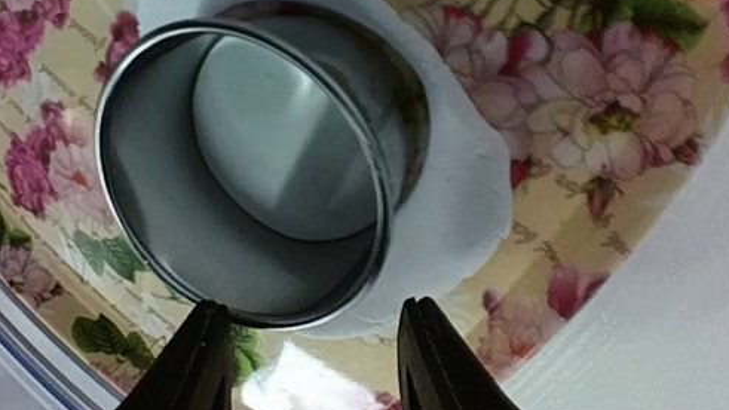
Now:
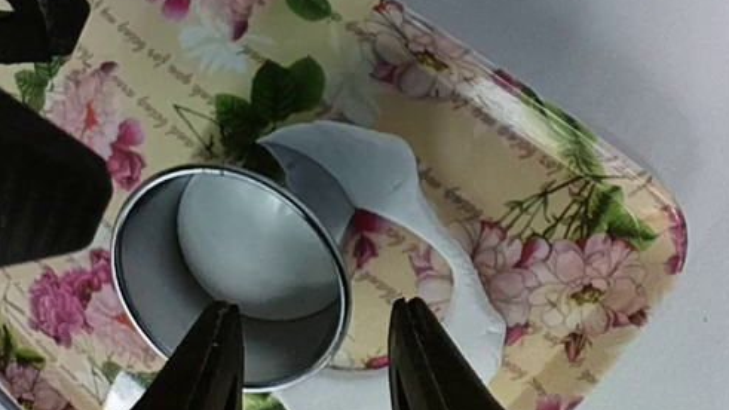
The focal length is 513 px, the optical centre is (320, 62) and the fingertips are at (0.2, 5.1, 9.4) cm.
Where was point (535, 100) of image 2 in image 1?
out of view
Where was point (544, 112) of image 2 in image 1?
out of view
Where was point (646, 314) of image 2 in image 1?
[698, 146]
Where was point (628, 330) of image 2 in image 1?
[674, 172]
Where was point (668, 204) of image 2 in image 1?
out of view
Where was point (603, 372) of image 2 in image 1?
[638, 236]
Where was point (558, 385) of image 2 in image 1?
[578, 254]
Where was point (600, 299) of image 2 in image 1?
[633, 125]
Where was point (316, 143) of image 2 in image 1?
out of view
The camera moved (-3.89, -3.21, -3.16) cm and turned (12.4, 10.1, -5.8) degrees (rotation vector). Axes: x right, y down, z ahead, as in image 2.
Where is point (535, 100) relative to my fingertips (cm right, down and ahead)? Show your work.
Same point in image 1: out of view, so can't triangulate
Depth by eye ≈ 12.1 cm
Right of the camera ≈ 5.4 cm
Down from the camera ≈ 0.9 cm
Offset = (right, down, depth) - fingertips = (5.4, 0.9, 12.1) - (0.2, 5.1, 9.4) = (5.2, -4.2, 2.7) cm
If I closed now, would that point be between the fingertips? no
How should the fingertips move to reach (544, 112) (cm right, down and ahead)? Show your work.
Same point in image 1: out of view, so can't triangulate
Depth by eye ≈ 12.1 cm
Right of the camera ≈ 5.7 cm
Down from the camera ≈ 1.2 cm
Offset = (right, down, depth) - fingertips = (5.7, 1.2, 12.1) - (0.2, 5.1, 9.4) = (5.5, -3.9, 2.7) cm
If I closed now, would that point be between the fingertips? no
